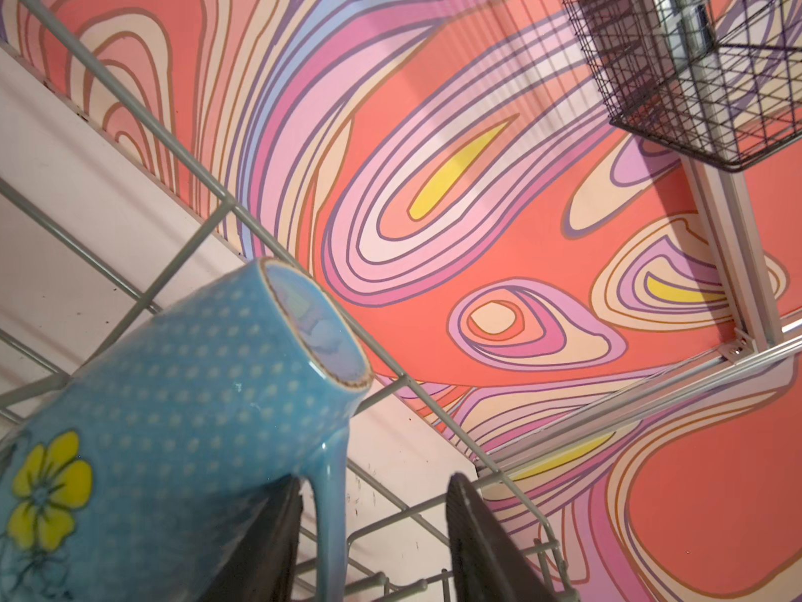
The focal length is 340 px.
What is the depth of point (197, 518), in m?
0.08
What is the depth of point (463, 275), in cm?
45.5
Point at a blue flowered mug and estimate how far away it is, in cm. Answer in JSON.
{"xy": [178, 407], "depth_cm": 8.1}
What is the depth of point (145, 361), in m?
0.09
